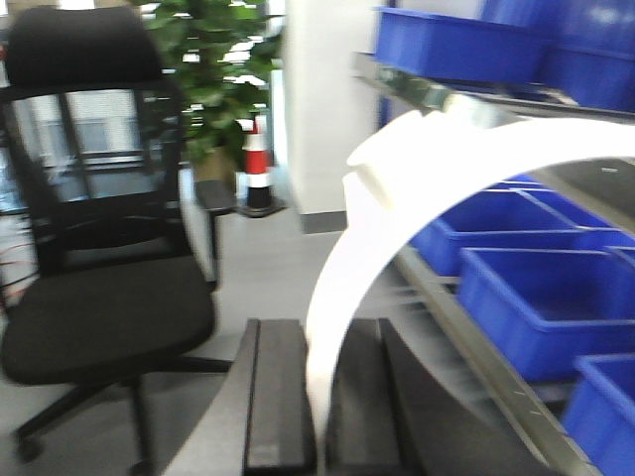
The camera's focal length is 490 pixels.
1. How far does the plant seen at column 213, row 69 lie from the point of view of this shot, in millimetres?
Somewhere near 2427mm.
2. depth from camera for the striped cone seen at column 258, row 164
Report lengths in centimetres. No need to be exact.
254cm, roughly.
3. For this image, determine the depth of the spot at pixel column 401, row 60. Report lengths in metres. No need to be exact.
Roughly 1.52m.
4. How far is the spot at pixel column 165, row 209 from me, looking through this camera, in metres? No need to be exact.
Around 1.47m.
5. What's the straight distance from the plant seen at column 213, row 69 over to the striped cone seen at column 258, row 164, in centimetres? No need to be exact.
Best guess: 51cm.
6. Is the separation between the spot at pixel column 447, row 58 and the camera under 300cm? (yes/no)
Yes
